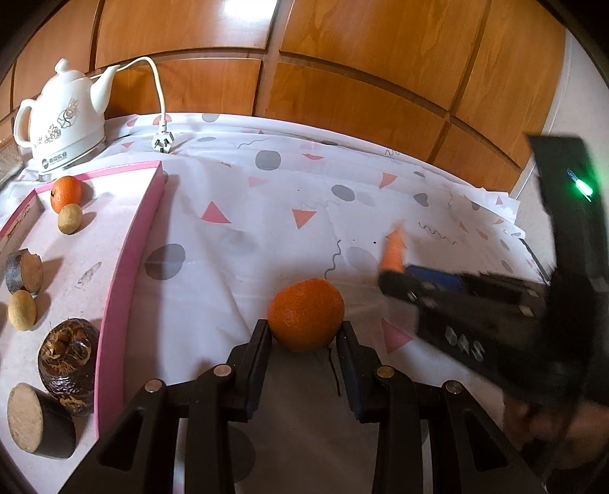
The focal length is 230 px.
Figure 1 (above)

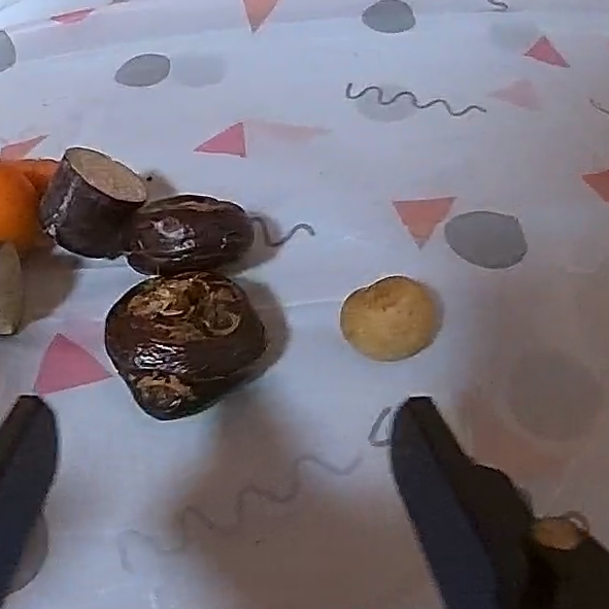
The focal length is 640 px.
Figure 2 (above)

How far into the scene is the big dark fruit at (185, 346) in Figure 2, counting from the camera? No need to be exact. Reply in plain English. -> It's about 17 cm away.
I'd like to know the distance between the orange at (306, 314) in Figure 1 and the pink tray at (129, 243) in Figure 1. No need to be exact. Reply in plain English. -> About 11 cm, straight-line.
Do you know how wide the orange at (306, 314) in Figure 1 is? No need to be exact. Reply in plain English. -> Probably around 4 cm.
